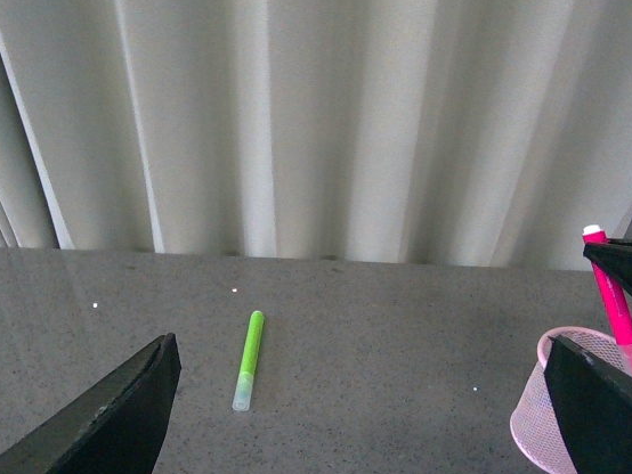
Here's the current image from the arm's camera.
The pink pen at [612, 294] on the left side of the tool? No
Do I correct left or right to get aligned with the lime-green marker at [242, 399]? Left
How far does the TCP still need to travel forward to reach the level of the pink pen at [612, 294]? 18.9 cm
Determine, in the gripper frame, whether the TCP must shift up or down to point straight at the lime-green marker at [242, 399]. Down
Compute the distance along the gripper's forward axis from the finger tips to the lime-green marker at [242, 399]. 23.1 cm
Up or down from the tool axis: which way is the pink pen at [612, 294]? Down
